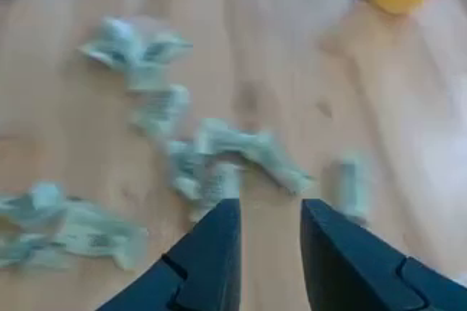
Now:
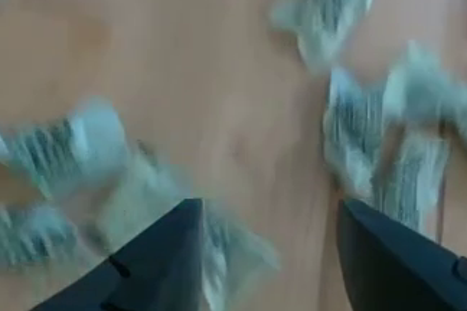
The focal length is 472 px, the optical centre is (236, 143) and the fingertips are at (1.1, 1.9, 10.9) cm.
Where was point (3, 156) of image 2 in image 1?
[3, 211]
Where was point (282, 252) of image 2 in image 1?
[155, 232]
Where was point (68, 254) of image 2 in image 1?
[42, 253]
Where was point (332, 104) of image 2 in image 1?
[169, 158]
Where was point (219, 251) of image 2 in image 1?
[122, 236]
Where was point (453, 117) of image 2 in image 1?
[240, 150]
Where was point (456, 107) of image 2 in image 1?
[241, 145]
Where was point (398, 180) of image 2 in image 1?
[213, 187]
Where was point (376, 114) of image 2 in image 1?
[197, 158]
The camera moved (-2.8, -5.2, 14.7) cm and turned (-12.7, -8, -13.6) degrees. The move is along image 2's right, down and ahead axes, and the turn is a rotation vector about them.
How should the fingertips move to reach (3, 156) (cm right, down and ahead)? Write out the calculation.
In image 1: (3, 211)
Lens distortion: small
Without the rotation = (3, 211) rotated by (12.7, 8, 13.6) degrees = (82, 60)
Shift in y = 60 - 156 = -96 px
Pixels from centre = 60 - 143 = -83 px
Depth = (focal length * move down - pixels from centre * move ahead) / shift = (472 * (-5.2) - (-83) * 14.7) / (-96) = (-2454.4 - (-1220.1)) / (-96) = -1234.3 / (-96) = 12.9 cm
Right of the camera = (x - centre x) * depth / focal length = (3 - 236) * 12.9 / 472 = -6.4 cm
Down from the camera = (y - centre y) * depth / focal length = (156 - 143) * 12.9 / 472 = 0.4 cm
Offset = (right, down, depth) - fingertips = (-6.4, 0.4, 12.9) - (1.1, 1.9, 10.9) = (-7.5, -1.5, 2.0) cm
Would the fingertips close on that exact spot? no
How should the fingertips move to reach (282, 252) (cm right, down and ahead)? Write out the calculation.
In image 1: (155, 232)
Lens distortion: small
Without the rotation = (155, 232) rotated by (12.7, 8, 13.6) degrees = (216, 113)
Shift in y = 113 - 252 = -139 px
Pixels from centre = 113 - 143 = -30 px
Depth = (focal length * move down - pixels from centre * move ahead) / shift = (472 * (-5.2) - (-30) * 14.7) / (-139) = (-2454.4 - (-441)) / (-139) = -2013.4 / (-139) = 14.5 cm
Right of the camera = (x - centre x) * depth / focal length = (282 - 236) * 14.5 / 472 = 1.4 cm
Down from the camera = (y - centre y) * depth / focal length = (252 - 143) * 14.5 / 472 = 3.3 cm
Offset = (right, down, depth) - fingertips = (1.4, 3.3, 14.5) - (1.1, 1.9, 10.9) = (0.3, 1.4, 3.6) cm
Would the fingertips close on that exact spot? no
